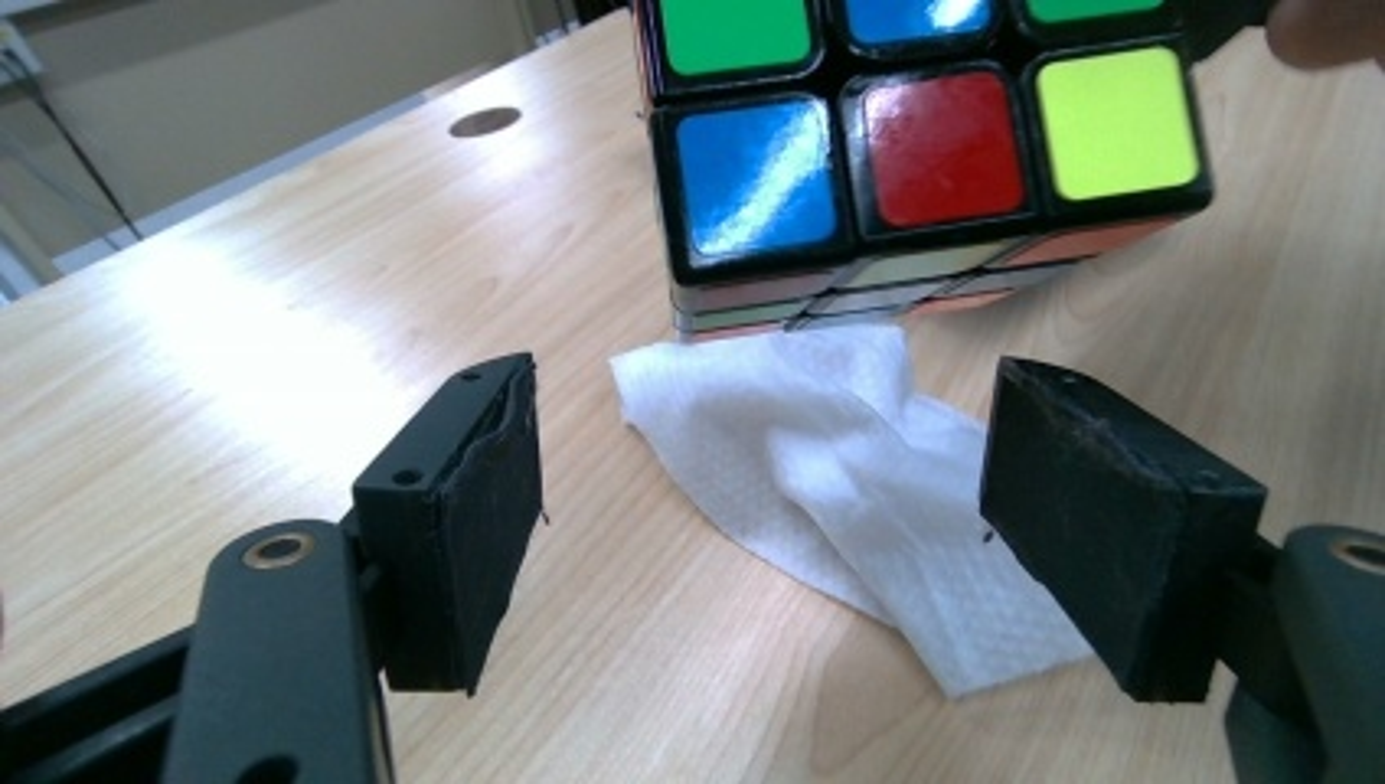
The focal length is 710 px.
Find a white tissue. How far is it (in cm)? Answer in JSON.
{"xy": [821, 458], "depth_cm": 21.1}
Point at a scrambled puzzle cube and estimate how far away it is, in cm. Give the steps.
Location: (916, 148)
Endpoints: (657, 169), (1197, 124)
Apparent size = sqrt((1197 - 657)**2 + (169 - 124)**2) = 542 px
Actual size ~ 6.8 cm
Depth = focal length * actual size / apparent size = 710 * 6.8 / 542 = 8.9 cm
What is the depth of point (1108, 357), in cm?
22.4
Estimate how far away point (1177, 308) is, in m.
0.236
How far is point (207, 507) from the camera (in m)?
0.235
